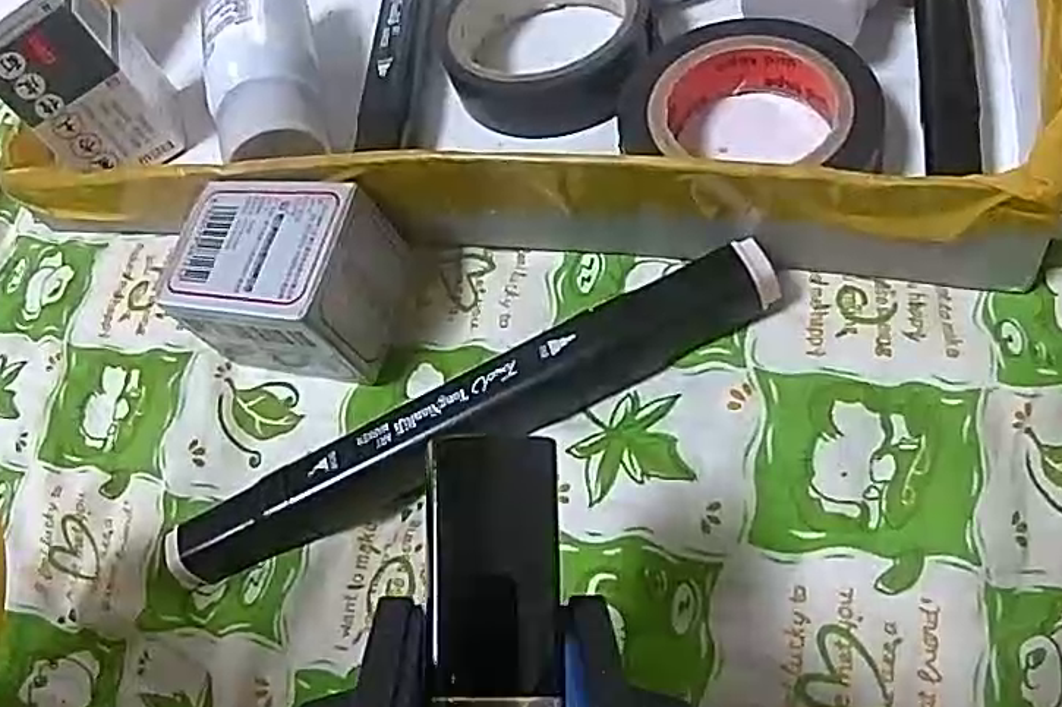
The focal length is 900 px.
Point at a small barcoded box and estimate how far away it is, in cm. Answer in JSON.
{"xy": [284, 275], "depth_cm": 18.9}
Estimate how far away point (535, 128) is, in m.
0.22
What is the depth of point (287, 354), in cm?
20.8
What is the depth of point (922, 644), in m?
0.14
